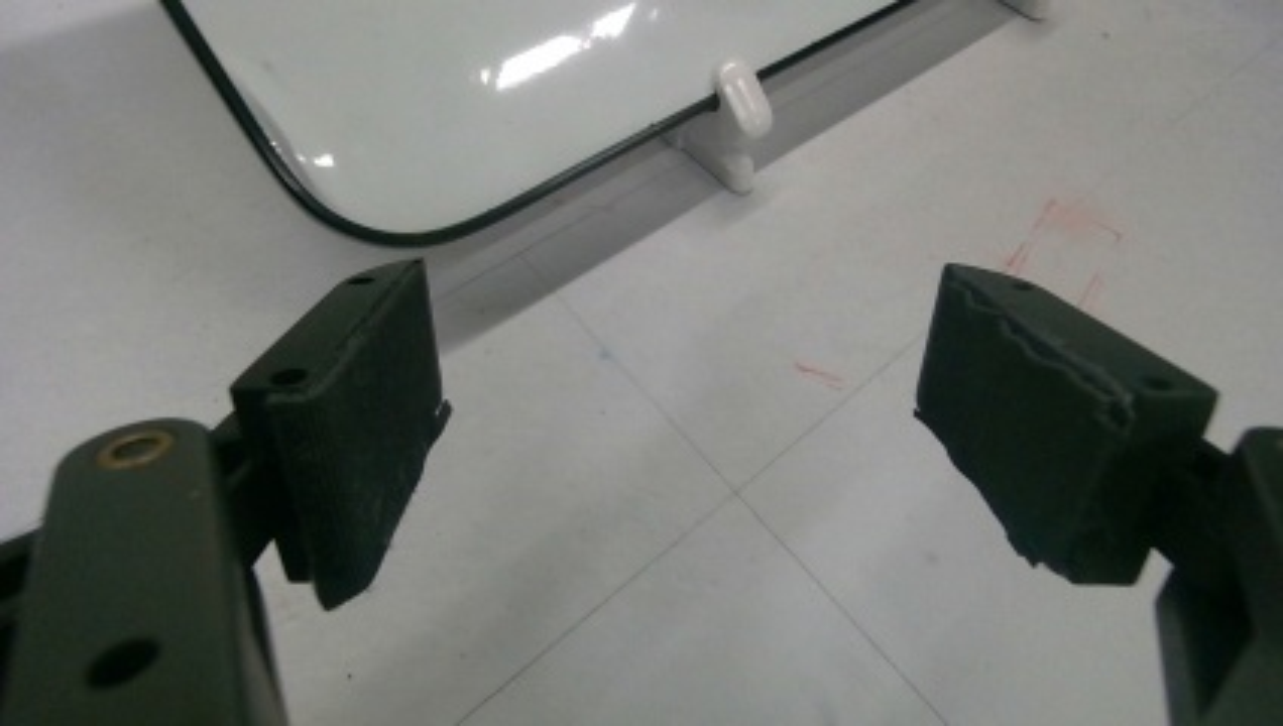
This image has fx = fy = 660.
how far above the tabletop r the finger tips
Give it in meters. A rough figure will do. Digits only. 0.06
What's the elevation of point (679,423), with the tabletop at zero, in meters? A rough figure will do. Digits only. 0.00
